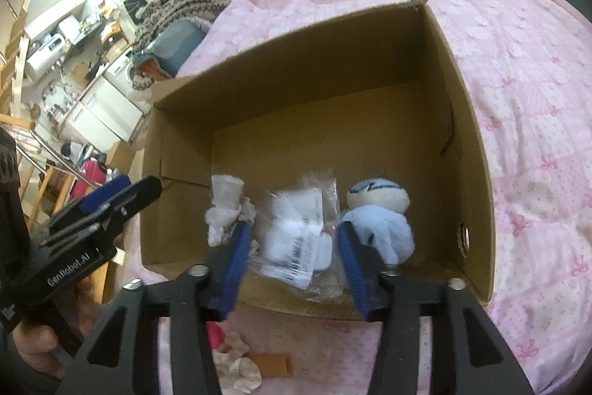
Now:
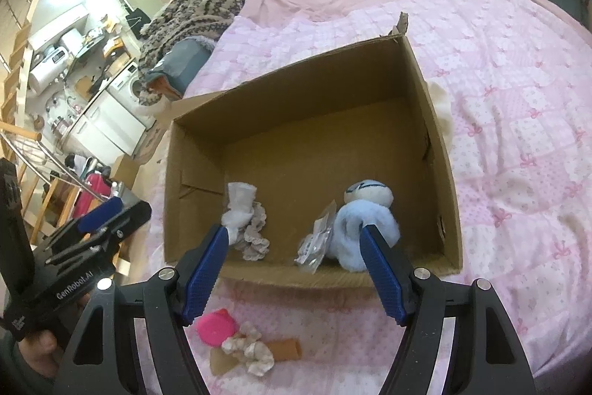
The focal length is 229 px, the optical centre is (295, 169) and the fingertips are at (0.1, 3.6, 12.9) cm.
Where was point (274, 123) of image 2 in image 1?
[268, 107]
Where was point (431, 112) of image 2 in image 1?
[463, 90]
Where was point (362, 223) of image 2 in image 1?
[372, 236]
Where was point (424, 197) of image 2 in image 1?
[441, 199]
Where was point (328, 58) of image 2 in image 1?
[335, 26]
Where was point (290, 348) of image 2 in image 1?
[279, 365]
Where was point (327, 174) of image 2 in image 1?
[327, 168]
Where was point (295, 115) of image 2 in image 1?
[291, 98]
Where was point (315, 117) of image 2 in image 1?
[315, 100]
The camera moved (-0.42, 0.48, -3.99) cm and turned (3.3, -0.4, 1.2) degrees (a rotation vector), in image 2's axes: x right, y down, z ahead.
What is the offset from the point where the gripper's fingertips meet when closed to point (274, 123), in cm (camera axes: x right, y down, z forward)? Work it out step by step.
In image 1: (268, 107)
Lens distortion: small
Without the rotation = (268, 107) rotated by (-3.3, 0.4, -1.2) degrees = (269, 122)
Parallax in x = 269 - 274 = -5 px, too small to triangulate
Estimated depth ~ 29.6 cm
Right of the camera = (x - centre x) * depth / focal length = (274 - 295) * 29.6 / 229 = -2.7 cm
Down from the camera = (y - centre y) * depth / focal length = (123 - 169) * 29.6 / 229 = -5.9 cm
Offset = (right, down, depth) - fingertips = (-2.7, -5.9, 29.6) - (0.1, 3.6, 12.9) = (-2.8, -9.5, 16.7) cm
Would closing now pinch that exact spot? no
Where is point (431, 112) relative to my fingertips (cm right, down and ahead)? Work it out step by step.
In image 1: (463, 90)
Lens distortion: too large to triangulate
Estimated depth ~ 12.9 cm
Right of the camera ~ 9.0 cm
Down from the camera ~ -3.8 cm
Offset = (right, down, depth) - fingertips = (9.0, -3.8, 12.9) - (0.1, 3.6, 12.9) = (8.9, -7.4, 0.0) cm
Would closing now pinch that exact spot? no
